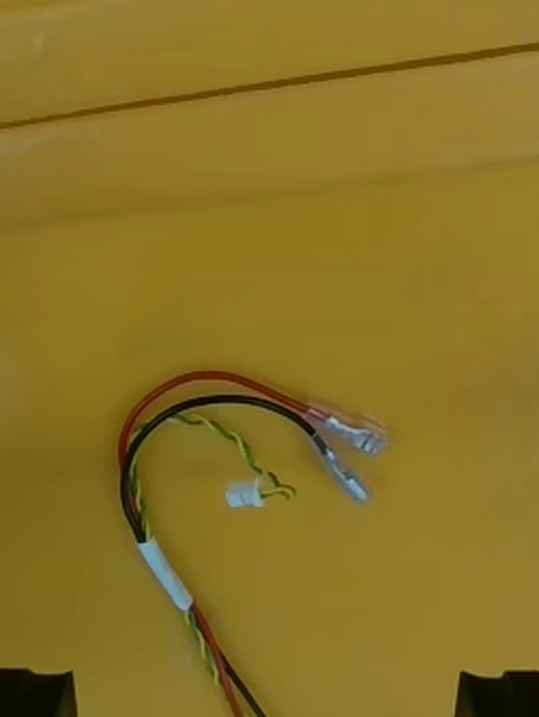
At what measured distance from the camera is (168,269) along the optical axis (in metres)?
0.194

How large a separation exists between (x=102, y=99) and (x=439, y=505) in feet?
0.481

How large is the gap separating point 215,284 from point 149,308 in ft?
0.055

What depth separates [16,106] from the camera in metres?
0.116

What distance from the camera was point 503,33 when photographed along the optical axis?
0.366 feet

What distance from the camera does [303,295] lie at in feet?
0.646

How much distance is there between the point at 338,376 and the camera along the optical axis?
206 mm

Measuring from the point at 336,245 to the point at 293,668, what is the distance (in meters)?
0.127

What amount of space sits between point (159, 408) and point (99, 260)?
4.0 cm

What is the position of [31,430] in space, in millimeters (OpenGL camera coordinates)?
(-59, -18, -213)

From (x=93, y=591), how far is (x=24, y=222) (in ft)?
0.458

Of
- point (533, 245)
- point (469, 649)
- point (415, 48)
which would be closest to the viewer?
point (415, 48)

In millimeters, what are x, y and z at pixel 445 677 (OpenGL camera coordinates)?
(50, -91, -250)

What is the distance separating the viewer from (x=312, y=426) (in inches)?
8.32

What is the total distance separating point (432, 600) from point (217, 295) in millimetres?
106

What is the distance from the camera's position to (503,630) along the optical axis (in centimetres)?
24.2

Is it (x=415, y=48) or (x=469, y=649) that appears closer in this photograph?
(x=415, y=48)

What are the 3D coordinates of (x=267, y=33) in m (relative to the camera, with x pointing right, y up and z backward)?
(0.000, 0.044, -0.112)

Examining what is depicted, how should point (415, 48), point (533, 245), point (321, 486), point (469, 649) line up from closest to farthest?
point (415, 48)
point (533, 245)
point (321, 486)
point (469, 649)

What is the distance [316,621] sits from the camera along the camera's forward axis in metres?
0.240

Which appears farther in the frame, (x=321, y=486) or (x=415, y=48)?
(x=321, y=486)

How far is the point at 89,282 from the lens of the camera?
195 millimetres

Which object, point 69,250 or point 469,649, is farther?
point 469,649
